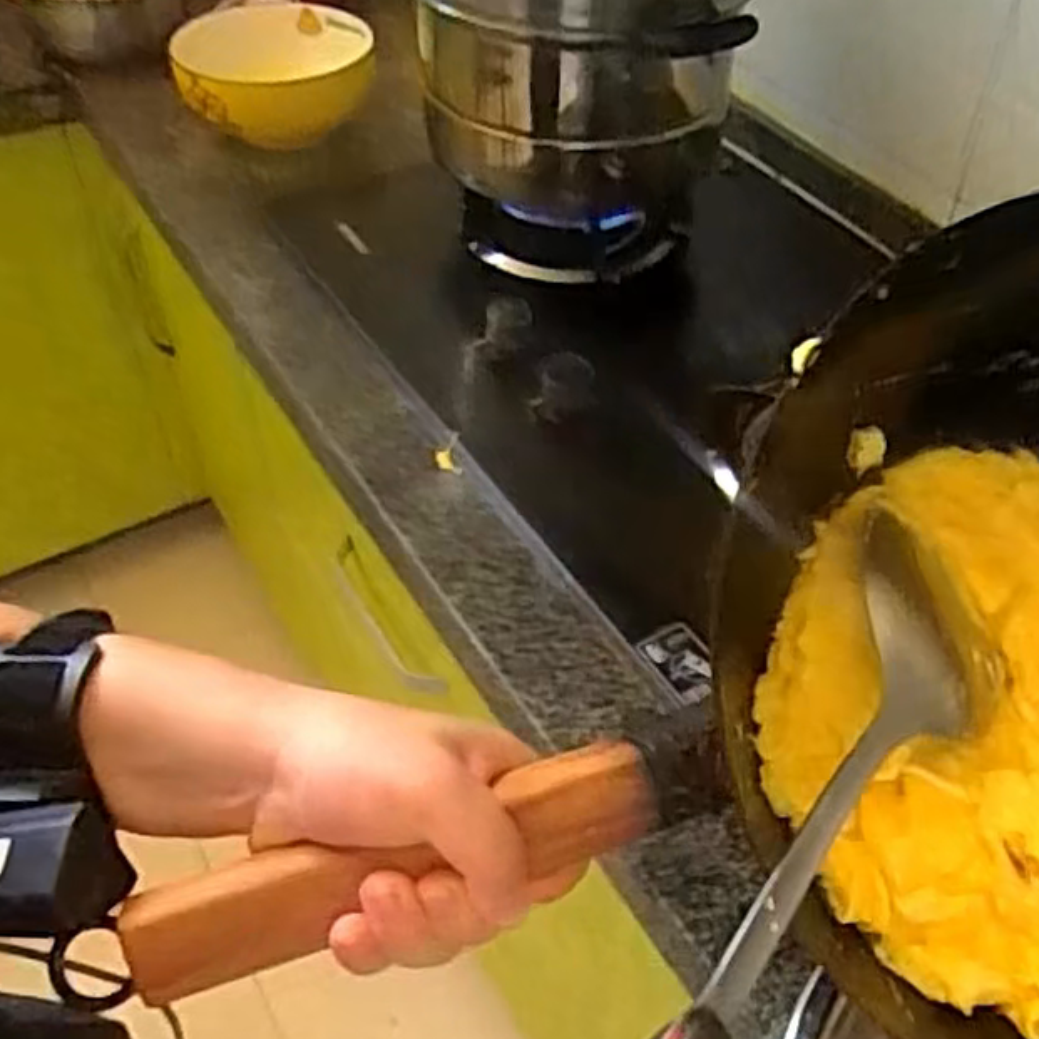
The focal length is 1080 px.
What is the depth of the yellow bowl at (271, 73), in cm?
109.3
